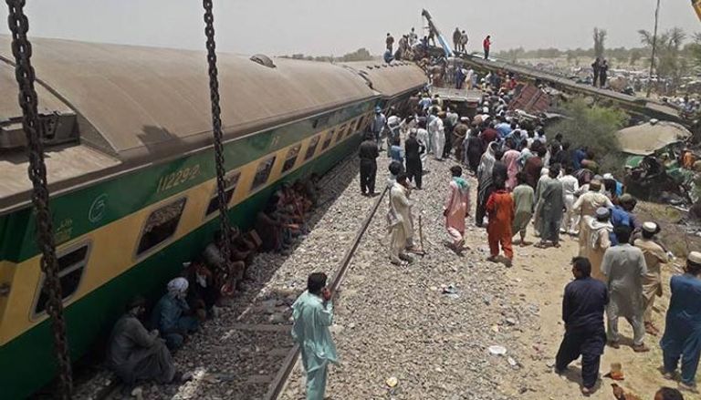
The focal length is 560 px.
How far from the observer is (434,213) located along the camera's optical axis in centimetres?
1267

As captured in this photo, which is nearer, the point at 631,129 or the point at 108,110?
the point at 108,110

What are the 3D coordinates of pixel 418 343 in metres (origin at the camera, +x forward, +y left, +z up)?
(7.06, -0.85, -1.80)

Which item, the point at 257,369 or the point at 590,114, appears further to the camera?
the point at 590,114

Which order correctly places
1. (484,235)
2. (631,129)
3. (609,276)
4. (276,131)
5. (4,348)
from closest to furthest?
(4,348)
(609,276)
(276,131)
(484,235)
(631,129)

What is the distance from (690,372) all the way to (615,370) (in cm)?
87

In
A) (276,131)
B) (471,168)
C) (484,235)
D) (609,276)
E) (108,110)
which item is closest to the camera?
(108,110)

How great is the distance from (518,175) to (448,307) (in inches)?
169

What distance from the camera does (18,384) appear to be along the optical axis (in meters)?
4.81

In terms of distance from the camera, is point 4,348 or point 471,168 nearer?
point 4,348

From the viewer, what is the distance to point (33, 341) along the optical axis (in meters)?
4.88

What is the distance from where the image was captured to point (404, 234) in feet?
31.1

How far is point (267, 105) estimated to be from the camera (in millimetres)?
9273

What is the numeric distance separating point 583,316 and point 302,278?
439cm

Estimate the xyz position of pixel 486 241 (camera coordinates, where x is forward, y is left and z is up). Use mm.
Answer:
(11492, -2786, -839)

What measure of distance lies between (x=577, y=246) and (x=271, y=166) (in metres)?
6.60

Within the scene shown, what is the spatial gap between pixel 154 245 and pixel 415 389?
341 centimetres

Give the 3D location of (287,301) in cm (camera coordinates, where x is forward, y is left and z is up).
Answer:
(826, 93, -149)

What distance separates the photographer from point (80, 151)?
5.04m

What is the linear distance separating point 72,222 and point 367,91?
44.0 ft

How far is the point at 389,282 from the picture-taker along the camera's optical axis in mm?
8695

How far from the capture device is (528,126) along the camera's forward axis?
1556 centimetres

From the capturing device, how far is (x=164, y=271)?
7012 millimetres
